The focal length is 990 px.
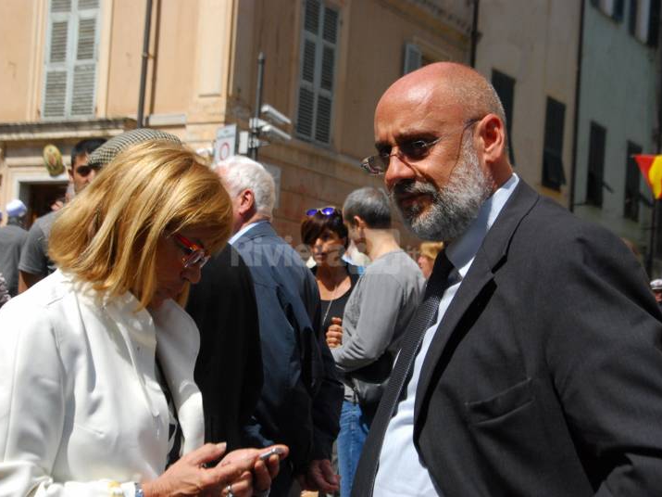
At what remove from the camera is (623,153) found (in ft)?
80.9

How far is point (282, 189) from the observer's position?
14.7 metres

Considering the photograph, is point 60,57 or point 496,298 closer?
point 496,298

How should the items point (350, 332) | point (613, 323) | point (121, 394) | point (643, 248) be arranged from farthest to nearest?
point (643, 248), point (350, 332), point (121, 394), point (613, 323)

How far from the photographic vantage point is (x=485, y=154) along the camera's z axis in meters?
2.31

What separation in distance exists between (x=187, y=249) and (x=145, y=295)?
0.15 m

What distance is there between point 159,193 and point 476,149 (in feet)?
2.43

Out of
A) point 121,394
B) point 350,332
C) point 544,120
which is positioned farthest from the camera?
point 544,120

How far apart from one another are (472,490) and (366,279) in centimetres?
313

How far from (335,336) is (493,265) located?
354 cm

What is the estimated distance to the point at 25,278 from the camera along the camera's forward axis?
180 inches

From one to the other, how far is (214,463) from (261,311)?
1030 millimetres

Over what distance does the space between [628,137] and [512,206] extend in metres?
23.9

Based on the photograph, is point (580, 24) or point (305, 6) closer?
point (305, 6)

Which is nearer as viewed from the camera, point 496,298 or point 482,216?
point 496,298

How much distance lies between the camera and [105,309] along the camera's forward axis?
2.21 metres

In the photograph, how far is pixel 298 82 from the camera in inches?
598

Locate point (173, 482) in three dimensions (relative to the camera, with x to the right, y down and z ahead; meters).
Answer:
(-0.35, 0.51, 2.18)

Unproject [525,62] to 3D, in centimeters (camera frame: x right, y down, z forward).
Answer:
(402, -384, 2047)

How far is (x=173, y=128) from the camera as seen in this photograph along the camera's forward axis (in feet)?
46.4

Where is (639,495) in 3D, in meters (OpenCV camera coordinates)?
(0.52, 0.42, 1.67)

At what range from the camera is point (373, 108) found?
16845 mm

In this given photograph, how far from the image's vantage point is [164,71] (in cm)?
1417
